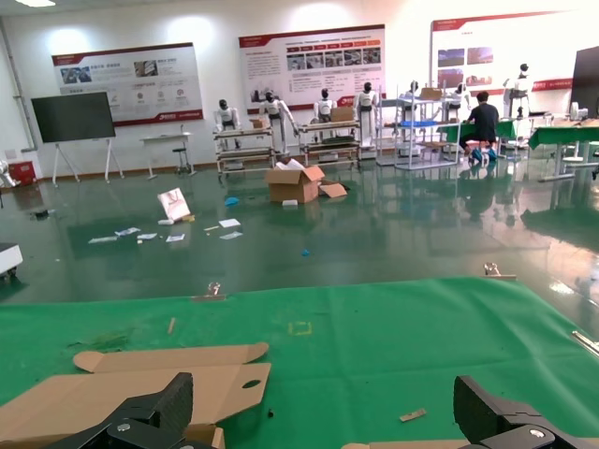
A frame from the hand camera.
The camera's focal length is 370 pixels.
the point at (520, 128) depth from viewpoint: 596 centimeters.
point-to-point distance the point at (242, 247)–the point at (168, 30): 478 centimeters.
the point at (385, 230) range from camera: 341 centimeters.
closer to camera (the point at (168, 30) vs the point at (361, 266)): The point at (361, 266).
closer to viewer the point at (62, 250) vs the point at (511, 22): The point at (62, 250).
